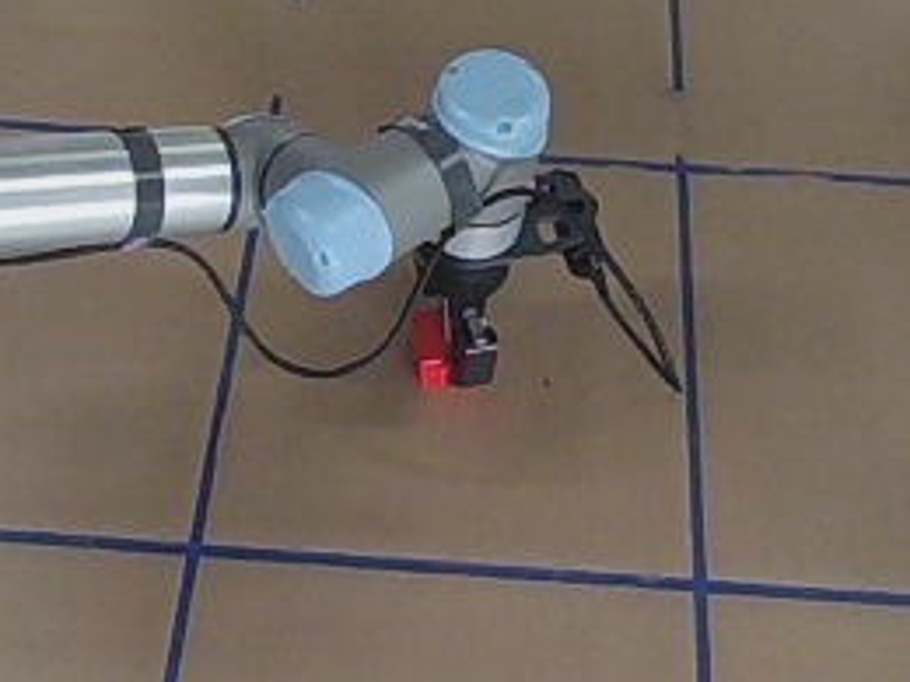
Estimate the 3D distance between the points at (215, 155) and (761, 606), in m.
0.542
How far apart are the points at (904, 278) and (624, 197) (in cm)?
26.1
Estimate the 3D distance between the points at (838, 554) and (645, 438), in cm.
17.3
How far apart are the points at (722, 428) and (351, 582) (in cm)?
33.2
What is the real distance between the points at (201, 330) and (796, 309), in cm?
52.7
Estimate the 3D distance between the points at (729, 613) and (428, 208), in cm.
43.1
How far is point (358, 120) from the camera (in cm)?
127.1
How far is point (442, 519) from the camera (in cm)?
103.6
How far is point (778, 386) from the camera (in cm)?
110.8
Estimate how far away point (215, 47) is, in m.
1.322
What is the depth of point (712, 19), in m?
1.348
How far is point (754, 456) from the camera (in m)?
1.070
